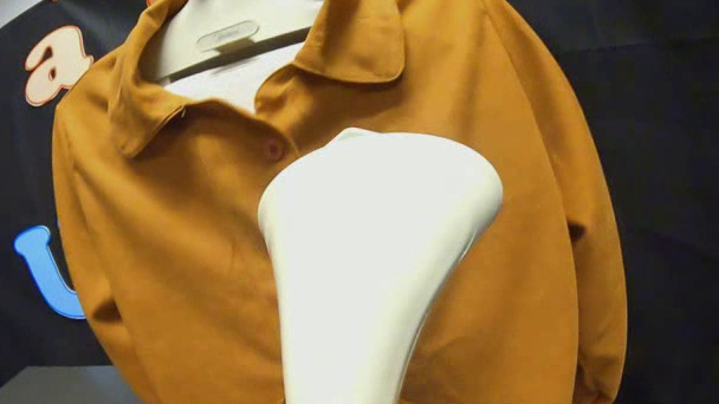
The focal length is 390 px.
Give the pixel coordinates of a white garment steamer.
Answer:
[362, 271]

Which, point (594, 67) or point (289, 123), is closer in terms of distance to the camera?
point (289, 123)

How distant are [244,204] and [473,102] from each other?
6.64 inches

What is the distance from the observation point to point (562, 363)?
0.234 m

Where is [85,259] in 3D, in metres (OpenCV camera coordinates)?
(-0.229, 0.049, 0.263)

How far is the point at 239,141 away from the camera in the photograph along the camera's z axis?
0.777 feet

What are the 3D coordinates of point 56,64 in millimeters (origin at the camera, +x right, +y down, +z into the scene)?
(-773, -443, 714)

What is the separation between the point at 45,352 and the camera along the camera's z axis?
0.812 m

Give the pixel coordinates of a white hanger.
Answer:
(228, 23)

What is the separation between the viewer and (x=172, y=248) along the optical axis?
0.253 meters

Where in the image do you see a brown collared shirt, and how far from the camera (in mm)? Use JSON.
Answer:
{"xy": [167, 235], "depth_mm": 252}

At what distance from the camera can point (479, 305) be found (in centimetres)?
24.2

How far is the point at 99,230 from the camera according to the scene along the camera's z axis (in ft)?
0.836

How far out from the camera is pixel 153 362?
0.847ft

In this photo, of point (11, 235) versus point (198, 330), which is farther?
point (11, 235)

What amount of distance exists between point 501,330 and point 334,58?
0.767 feet

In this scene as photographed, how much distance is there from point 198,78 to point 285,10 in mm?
84

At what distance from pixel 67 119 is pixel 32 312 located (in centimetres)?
99.8

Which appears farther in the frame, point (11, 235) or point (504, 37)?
point (11, 235)

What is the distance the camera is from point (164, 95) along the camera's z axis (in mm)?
226
